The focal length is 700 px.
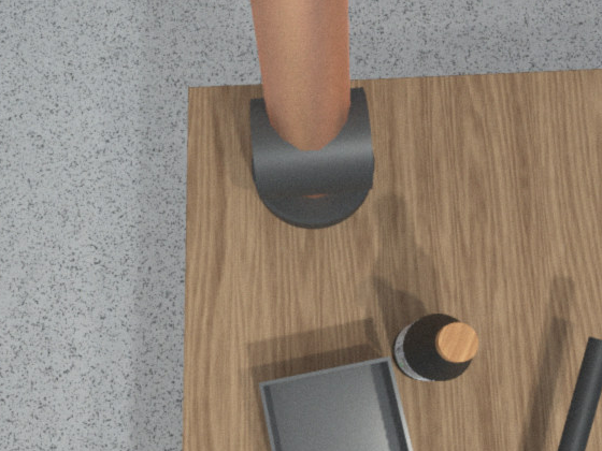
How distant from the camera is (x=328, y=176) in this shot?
2.240 feet

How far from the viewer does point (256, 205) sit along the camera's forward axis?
0.810m

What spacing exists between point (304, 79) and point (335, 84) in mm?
33

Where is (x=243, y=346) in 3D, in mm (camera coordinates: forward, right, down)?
(777, -64, 135)

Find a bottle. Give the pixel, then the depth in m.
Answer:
(434, 348), 0.568 m

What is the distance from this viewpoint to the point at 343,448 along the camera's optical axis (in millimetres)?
748

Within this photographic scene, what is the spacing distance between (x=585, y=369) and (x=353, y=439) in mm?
245

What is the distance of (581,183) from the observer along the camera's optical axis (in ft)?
2.632

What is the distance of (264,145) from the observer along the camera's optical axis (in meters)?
0.668

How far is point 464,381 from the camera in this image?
76.1 cm

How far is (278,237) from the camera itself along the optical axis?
80.1cm

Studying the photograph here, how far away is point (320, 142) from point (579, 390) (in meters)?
0.326

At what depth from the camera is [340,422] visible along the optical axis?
2.471 ft

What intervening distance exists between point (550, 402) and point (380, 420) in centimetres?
18.0

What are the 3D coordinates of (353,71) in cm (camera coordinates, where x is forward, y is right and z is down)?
(168.5, 12.4, -37.1)
